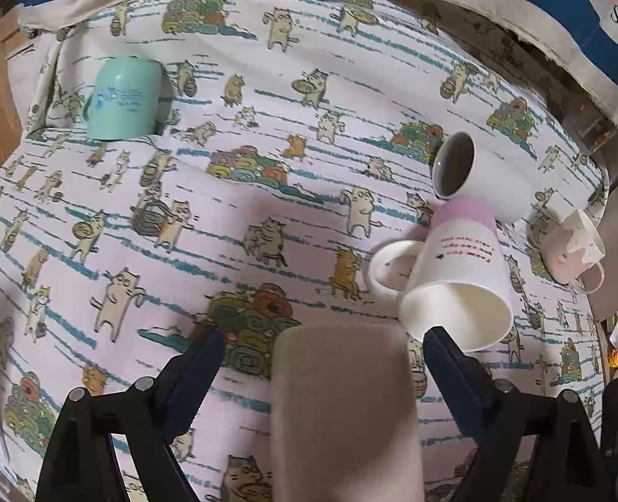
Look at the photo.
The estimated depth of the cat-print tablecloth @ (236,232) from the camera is 20.3 cm.
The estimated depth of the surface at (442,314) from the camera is 19.4 cm.
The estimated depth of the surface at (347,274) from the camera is 20.4 cm.
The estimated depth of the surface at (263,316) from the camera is 17.4 cm.
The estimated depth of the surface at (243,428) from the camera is 13.3 cm.
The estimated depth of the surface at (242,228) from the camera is 20.6 cm.
